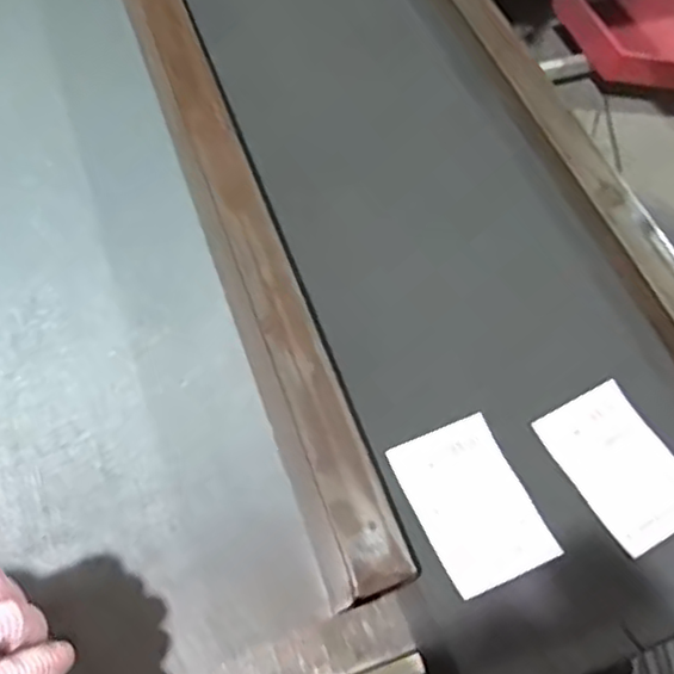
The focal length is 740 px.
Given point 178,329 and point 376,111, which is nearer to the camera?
point 178,329

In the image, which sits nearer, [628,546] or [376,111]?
[628,546]

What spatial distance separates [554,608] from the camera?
0.480 meters

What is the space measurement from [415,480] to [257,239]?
0.686 feet

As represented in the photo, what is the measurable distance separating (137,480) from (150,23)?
1.451 ft

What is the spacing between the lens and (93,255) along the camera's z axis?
616 mm

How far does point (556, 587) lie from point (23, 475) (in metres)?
0.370

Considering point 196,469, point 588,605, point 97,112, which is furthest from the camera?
point 97,112

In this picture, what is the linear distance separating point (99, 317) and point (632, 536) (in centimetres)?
41.8

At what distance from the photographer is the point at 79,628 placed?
485mm

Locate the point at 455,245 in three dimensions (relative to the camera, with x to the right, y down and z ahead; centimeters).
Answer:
(10.4, -8.4, 68.3)

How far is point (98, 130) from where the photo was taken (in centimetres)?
67.7

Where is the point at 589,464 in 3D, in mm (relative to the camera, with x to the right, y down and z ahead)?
(171, 87, 539)

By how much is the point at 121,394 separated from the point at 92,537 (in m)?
0.110

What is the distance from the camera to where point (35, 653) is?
0.360m

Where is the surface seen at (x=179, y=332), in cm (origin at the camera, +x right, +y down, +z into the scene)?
(-12.9, -0.4, 58.5)

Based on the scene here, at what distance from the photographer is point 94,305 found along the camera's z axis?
0.591 m

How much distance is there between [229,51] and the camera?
799 mm

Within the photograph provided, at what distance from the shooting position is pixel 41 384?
554mm

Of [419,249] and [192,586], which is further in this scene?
[419,249]

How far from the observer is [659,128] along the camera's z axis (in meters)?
1.951

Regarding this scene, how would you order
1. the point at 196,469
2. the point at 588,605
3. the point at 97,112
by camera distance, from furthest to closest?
the point at 97,112, the point at 196,469, the point at 588,605

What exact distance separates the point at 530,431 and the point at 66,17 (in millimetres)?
580
